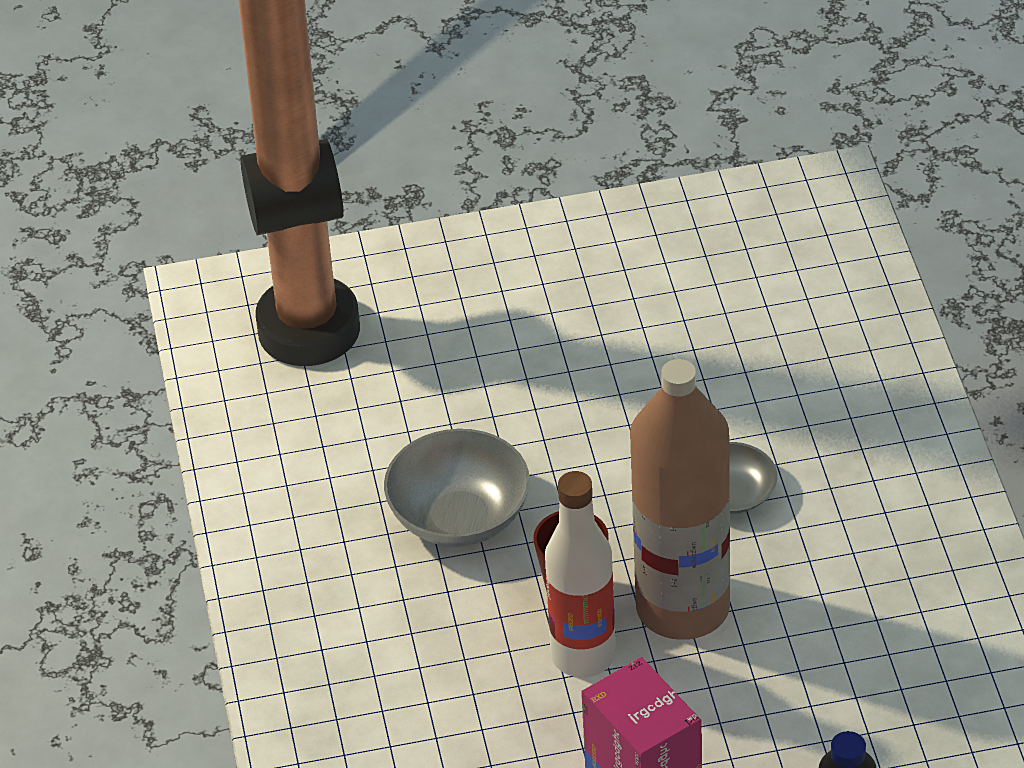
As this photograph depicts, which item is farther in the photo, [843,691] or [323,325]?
[323,325]

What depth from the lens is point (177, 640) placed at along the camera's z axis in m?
4.64

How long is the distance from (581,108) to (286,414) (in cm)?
169.6

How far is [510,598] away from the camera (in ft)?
11.49

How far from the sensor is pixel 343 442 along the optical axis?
3.65 metres

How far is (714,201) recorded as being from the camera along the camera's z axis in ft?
12.67

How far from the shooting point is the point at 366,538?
3561 millimetres

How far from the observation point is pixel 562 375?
3698 millimetres

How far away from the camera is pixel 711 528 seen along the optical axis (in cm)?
335.8

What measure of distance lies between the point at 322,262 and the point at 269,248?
53mm

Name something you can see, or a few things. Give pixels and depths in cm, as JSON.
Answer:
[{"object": "bowl", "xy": [457, 486], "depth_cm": 359.6}]

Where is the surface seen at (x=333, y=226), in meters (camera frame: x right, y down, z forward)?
(-0.245, -0.216, 5.146)

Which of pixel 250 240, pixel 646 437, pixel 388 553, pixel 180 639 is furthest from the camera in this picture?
pixel 250 240

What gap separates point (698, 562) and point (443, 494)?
1.043 feet

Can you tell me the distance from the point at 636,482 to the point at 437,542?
25.8 centimetres

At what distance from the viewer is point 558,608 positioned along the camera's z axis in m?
3.37

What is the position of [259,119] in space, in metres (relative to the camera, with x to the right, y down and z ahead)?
(-0.237, -0.248, 3.512)

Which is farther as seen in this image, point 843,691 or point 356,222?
point 356,222
